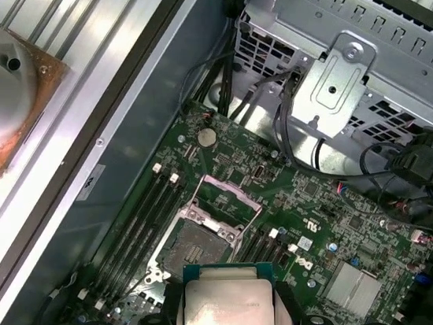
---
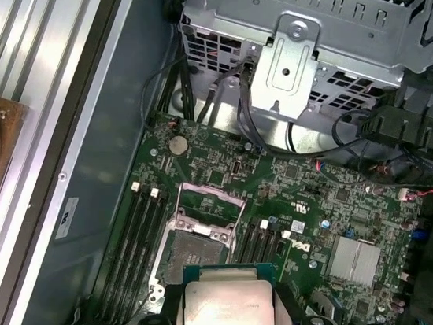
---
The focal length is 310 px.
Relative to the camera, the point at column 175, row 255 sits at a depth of 32.0 centimeters.
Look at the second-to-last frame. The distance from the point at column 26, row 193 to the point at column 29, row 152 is 4.8 centimeters.
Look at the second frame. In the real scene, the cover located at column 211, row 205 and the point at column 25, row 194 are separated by 21.3 centimeters, point to point.
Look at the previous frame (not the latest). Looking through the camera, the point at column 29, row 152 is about 35.4 centimeters away.
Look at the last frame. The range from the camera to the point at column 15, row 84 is 36.2 centimeters.
